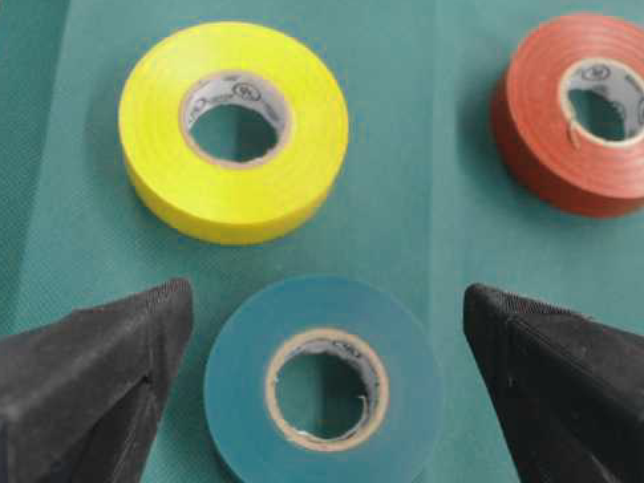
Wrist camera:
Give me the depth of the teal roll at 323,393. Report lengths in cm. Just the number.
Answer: 26.5
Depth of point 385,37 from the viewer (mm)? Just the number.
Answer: 318
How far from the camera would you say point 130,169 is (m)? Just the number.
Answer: 0.265
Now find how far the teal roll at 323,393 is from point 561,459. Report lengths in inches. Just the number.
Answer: 5.5
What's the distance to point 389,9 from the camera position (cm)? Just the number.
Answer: 32.3
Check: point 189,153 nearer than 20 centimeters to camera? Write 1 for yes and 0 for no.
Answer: 0
